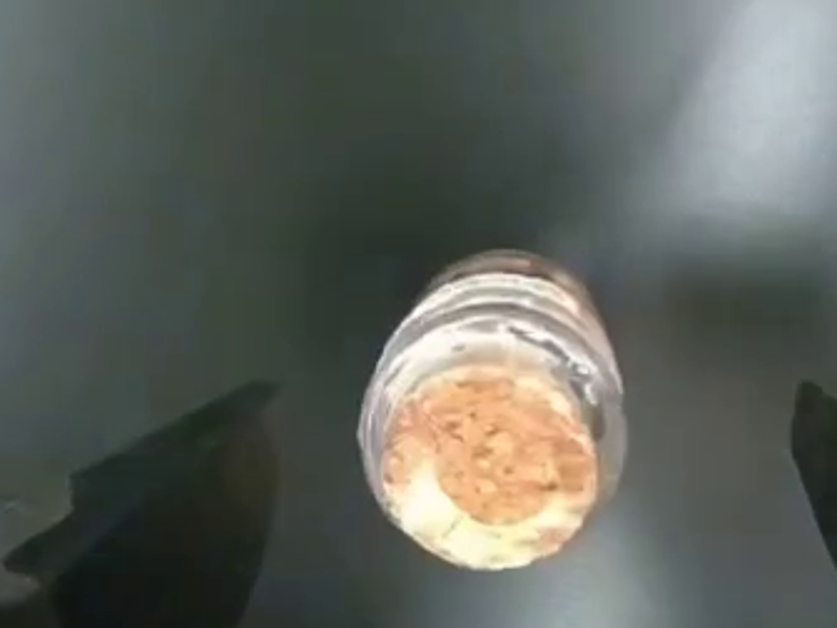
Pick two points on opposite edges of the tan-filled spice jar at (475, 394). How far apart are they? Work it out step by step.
Real span ≈ 4.1 cm
Edge pixels: (394, 332), (605, 494)
Span in the image = sqrt((605 - 394)^2 + (494 - 332)^2) = 266 px
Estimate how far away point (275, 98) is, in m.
0.161
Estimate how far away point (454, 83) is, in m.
0.158
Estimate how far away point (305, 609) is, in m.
0.183
